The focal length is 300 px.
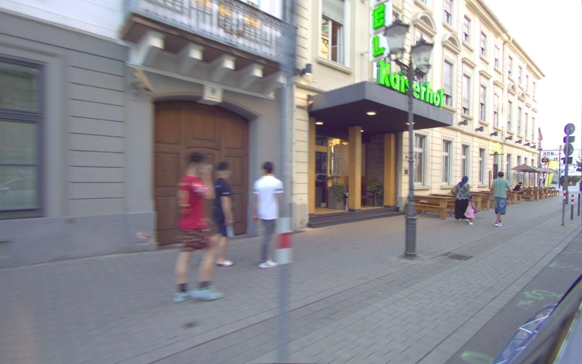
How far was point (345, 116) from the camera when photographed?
32.4 feet

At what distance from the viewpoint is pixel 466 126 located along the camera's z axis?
16.7m

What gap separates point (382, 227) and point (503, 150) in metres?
16.0

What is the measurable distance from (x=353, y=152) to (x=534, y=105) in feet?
89.6

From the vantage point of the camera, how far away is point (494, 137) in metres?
20.0

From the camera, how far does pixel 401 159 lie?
12369 mm

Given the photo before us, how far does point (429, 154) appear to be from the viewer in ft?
45.5

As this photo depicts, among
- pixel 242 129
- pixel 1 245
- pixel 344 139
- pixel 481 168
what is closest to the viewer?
pixel 1 245

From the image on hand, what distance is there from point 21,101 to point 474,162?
66.5ft

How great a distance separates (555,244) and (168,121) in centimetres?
934

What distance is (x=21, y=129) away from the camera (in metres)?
5.54

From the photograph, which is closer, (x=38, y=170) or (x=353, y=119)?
(x=38, y=170)

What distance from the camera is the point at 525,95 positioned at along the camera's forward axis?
24414 millimetres

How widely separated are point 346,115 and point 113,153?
6.74m

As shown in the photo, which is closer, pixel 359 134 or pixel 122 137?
pixel 122 137

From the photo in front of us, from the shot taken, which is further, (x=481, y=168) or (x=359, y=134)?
(x=481, y=168)

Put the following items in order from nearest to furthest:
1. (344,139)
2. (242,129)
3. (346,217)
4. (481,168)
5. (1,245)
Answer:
(1,245) < (242,129) < (346,217) < (344,139) < (481,168)

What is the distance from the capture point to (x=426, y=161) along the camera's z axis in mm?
13883

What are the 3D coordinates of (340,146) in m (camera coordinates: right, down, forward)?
(2.19, -1.26, 12.29)

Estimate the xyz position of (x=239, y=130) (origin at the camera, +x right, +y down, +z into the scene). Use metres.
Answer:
(-1.25, -1.21, 7.94)

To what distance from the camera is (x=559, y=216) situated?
12.0 meters

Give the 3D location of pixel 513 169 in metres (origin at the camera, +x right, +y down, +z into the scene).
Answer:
(17.50, -0.66, 23.30)

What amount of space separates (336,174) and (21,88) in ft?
30.0
